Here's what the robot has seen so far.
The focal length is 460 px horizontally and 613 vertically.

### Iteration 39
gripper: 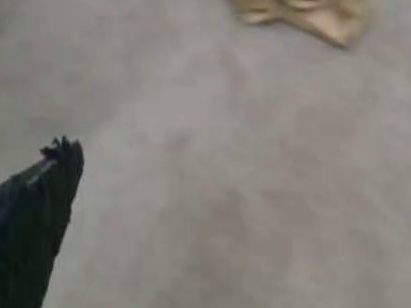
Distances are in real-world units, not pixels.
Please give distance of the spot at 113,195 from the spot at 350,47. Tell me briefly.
That's roughly 29 cm.
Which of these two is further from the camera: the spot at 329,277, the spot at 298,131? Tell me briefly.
The farther one is the spot at 298,131.
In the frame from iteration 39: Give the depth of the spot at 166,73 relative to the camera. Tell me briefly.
It's about 48 cm away.

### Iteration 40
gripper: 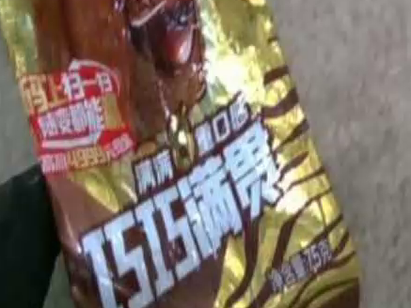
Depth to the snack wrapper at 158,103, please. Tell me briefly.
Roughly 11 cm.
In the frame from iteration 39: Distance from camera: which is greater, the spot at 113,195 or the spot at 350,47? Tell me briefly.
The spot at 350,47 sits farther back.
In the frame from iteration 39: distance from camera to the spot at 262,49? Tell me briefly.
Approximately 50 cm.
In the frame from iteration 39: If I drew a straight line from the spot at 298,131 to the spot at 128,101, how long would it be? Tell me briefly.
Approximately 17 cm.
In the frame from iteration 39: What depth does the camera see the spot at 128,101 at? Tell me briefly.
Its depth is about 46 cm.
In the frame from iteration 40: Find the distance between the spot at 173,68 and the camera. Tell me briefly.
Maybe 11 cm.
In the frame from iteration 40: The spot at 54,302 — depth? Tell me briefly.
That's 11 cm.
